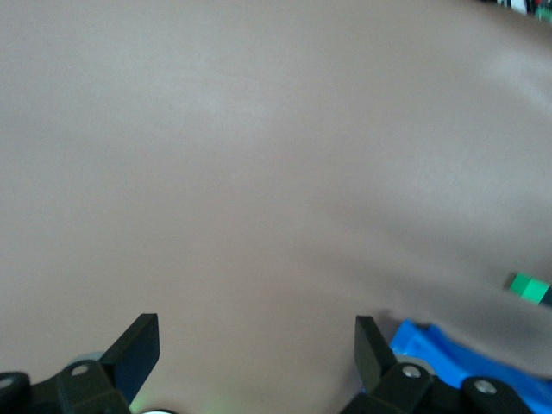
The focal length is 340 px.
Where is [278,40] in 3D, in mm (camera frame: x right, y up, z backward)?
(-1, 279, -547)

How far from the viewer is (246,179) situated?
595mm

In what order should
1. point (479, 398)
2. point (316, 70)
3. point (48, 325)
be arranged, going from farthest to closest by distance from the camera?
1. point (48, 325)
2. point (316, 70)
3. point (479, 398)

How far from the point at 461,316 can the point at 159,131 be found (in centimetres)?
64.5

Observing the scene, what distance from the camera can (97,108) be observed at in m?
0.582

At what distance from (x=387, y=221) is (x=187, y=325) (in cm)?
43.1

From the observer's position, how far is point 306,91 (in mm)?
560

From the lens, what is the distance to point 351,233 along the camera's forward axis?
60.3cm

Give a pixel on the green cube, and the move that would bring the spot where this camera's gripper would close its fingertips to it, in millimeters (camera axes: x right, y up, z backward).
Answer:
[529,288], offset (449, -74, -416)

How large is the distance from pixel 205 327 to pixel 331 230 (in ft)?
1.019

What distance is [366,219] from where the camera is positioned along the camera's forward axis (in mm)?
597

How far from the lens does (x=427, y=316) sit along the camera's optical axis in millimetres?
623

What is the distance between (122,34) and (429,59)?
512mm

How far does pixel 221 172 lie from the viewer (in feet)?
1.950

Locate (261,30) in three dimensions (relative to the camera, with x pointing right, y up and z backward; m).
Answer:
(-0.028, 0.296, -0.545)

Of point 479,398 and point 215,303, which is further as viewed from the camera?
point 215,303

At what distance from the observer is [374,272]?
61.4cm

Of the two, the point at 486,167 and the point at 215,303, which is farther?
the point at 215,303
